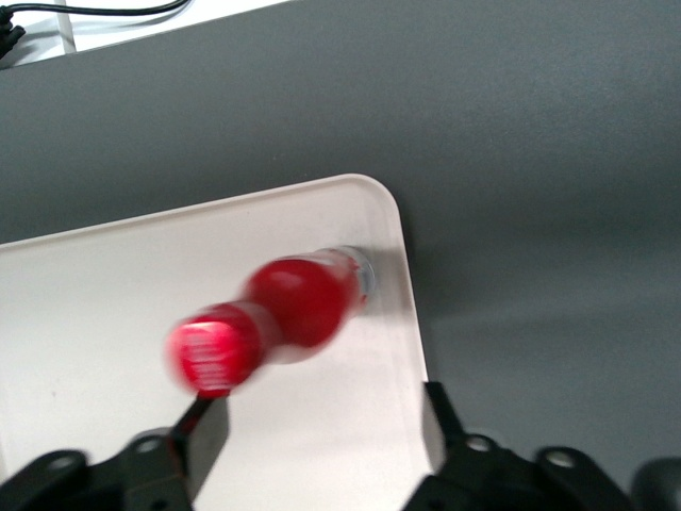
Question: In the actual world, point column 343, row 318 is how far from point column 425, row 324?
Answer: The segment joining point column 343, row 318 and point column 425, row 324 has a length of 13.4 cm.

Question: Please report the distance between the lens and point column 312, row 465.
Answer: From the lens, point column 312, row 465 is about 31.4 cm away.

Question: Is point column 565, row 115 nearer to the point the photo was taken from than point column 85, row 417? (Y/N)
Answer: Y

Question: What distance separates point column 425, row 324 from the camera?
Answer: The depth of point column 425, row 324 is 30.1 cm.

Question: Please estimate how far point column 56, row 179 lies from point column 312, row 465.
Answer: Point column 56, row 179 and point column 312, row 465 are 30.2 cm apart.

